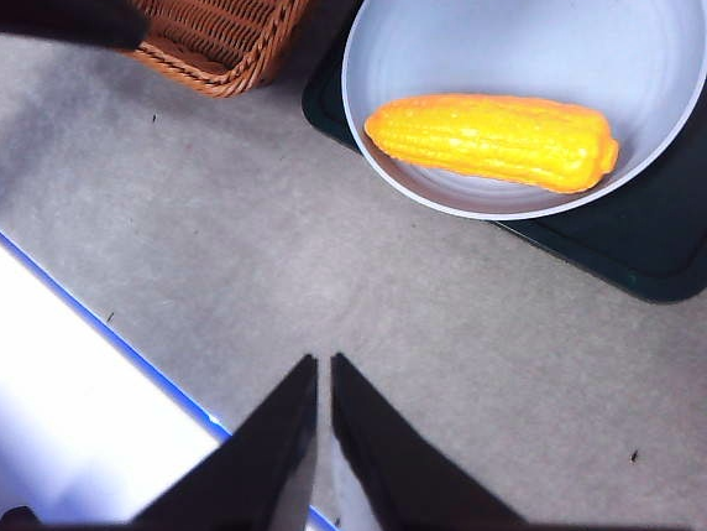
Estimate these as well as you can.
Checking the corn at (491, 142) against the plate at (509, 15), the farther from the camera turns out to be the plate.
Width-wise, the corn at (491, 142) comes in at 45 mm.
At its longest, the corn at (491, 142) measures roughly 132 mm.
